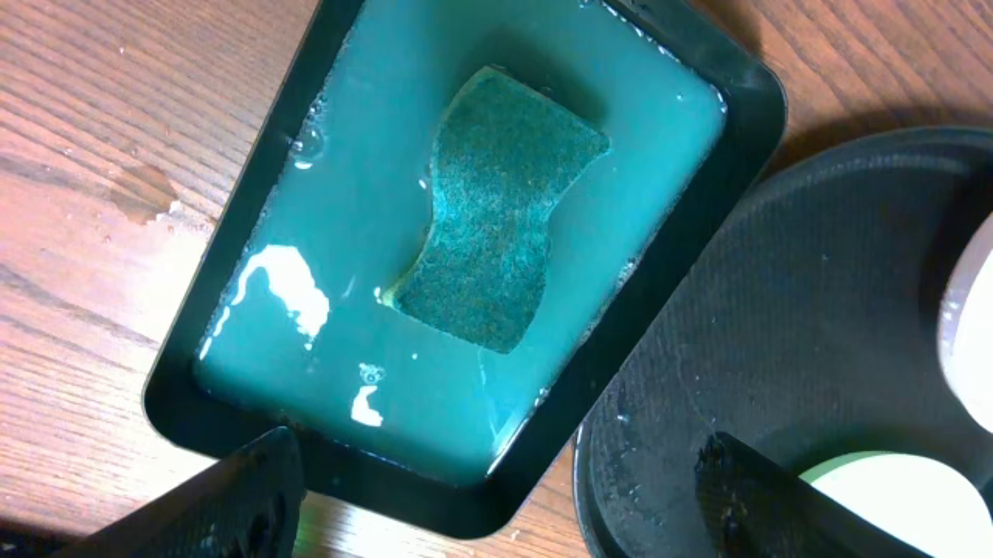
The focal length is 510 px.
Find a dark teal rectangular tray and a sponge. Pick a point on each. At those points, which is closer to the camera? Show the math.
Dark teal rectangular tray: at (205, 425), depth ≈ 24.0 cm
Sponge: at (515, 148), depth ≈ 21.3 cm
Comparison: 21.3 < 24.0
Answer: sponge
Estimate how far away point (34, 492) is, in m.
0.267
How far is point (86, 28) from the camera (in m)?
0.200
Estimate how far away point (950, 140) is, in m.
0.266
